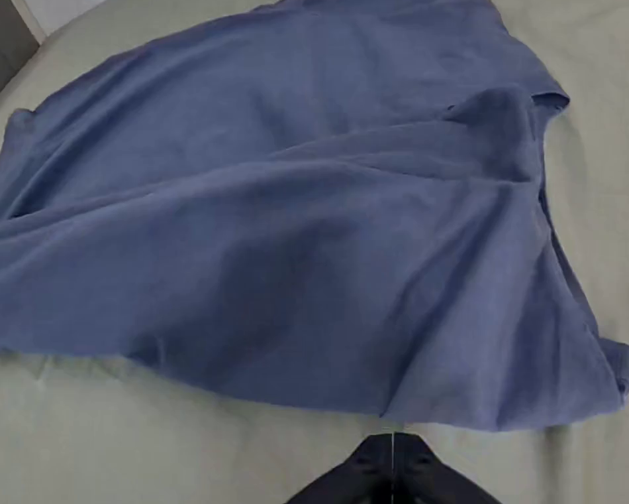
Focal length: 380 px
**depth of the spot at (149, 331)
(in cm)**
From where the picture was taken, the spot at (149, 331) is about 18.6 centimeters away.

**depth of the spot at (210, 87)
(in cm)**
From where the picture was taken, the spot at (210, 87) is about 30.1 centimeters away.

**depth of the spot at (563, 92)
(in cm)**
From where the picture was taken, the spot at (563, 92) is about 19.4 centimeters away.

